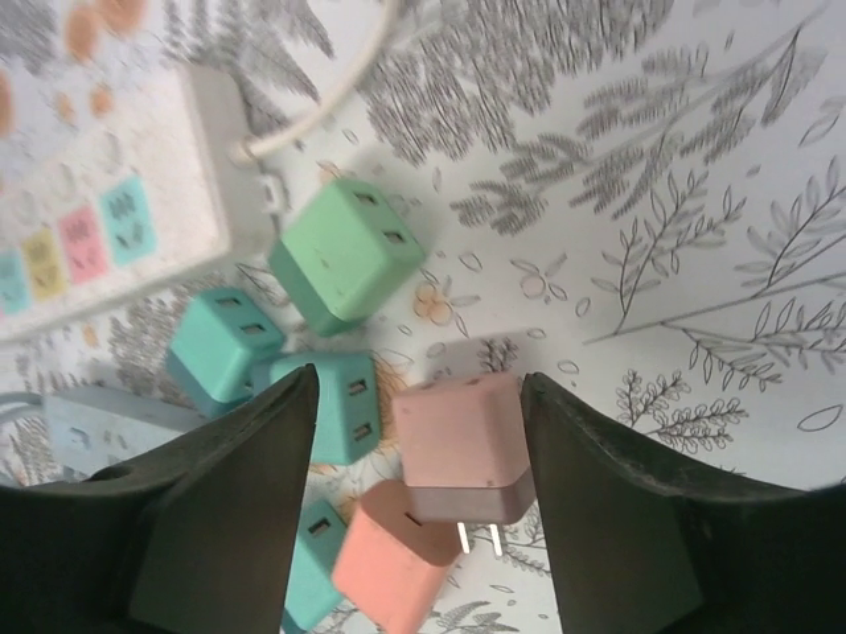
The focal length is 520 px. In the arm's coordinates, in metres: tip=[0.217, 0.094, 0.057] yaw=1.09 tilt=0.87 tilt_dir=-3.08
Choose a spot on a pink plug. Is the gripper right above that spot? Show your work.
Pink plug: pixel (456, 443)
Where the gripper would land: (486, 351)
Error right in the picture: about 0.003 m
Error up in the picture: about -0.025 m
Picture right, in the arm's axes = (cos(yaw), sin(yaw)) = (cos(1.09), sin(1.09)) = (0.462, 0.887)
Picture up, in the arm's axes = (-sin(yaw), cos(yaw)) = (-0.887, 0.462)
Move = error right * picture right + error up * picture up = 0.003 * (0.462, 0.887) + (-0.025) * (-0.887, 0.462) = (0.024, -0.009) m
New position = tip + move = (0.217, 0.094) + (0.024, -0.009) = (0.241, 0.085) m
Length of the move = sqrt(0.024^2 + (-0.009)^2) = 0.026 m
Lined up (within 0.02 m)? 0.026 >= 0.02, so no
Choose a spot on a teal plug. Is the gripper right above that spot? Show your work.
Teal plug: pixel (341, 403)
Where the gripper would land: (486, 351)
Error right in the picture: about -0.045 m
Error up in the picture: about -0.020 m
Picture right, in the arm's axes = (cos(yaw), sin(yaw)) = (cos(1.09), sin(1.09)) = (0.462, 0.887)
Picture up, in the arm's axes = (-sin(yaw), cos(yaw)) = (-0.887, 0.462)
Move = error right * picture right + error up * picture up = -0.045 * (0.462, 0.887) + (-0.020) * (-0.887, 0.462) = (-0.003, -0.049) m
New position = tip + move = (0.217, 0.094) + (-0.003, -0.049) = (0.214, 0.045) m
Length of the move = sqrt((-0.003)^2 + (-0.049)^2) = 0.049 m
Lined up (within 0.02 m)? 0.049 >= 0.02, so no
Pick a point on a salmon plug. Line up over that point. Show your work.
Salmon plug: pixel (390, 562)
Where the gripper would land: (486, 351)
Error right in the picture: about -0.024 m
Error up in the picture: about -0.078 m
Picture right, in the arm's axes = (cos(yaw), sin(yaw)) = (cos(1.09), sin(1.09)) = (0.462, 0.887)
Picture up, in the arm's axes = (-sin(yaw), cos(yaw)) = (-0.887, 0.462)
Move = error right * picture right + error up * picture up = -0.024 * (0.462, 0.887) + (-0.078) * (-0.887, 0.462) = (0.058, -0.057) m
New position = tip + move = (0.217, 0.094) + (0.058, -0.057) = (0.275, 0.037) m
Length of the move = sqrt(0.058^2 + (-0.057)^2) = 0.081 m
Lined up before the move (within 0.02 m)? 0.081 >= 0.02, so no
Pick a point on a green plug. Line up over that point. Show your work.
Green plug: pixel (346, 254)
Where the gripper would land: (486, 351)
Error right in the picture: about -0.040 m
Error up in the picture: about 0.035 m
Picture right, in the arm's axes = (cos(yaw), sin(yaw)) = (cos(1.09), sin(1.09)) = (0.462, 0.887)
Picture up, in the arm's axes = (-sin(yaw), cos(yaw)) = (-0.887, 0.462)
Move = error right * picture right + error up * picture up = -0.040 * (0.462, 0.887) + 0.035 * (-0.887, 0.462) = (-0.050, -0.019) m
New position = tip + move = (0.217, 0.094) + (-0.050, -0.019) = (0.167, 0.075) m
Length of the move = sqrt((-0.050)^2 + (-0.019)^2) = 0.053 m
Lined up before the move (within 0.02 m)? 0.053 >= 0.02, so no
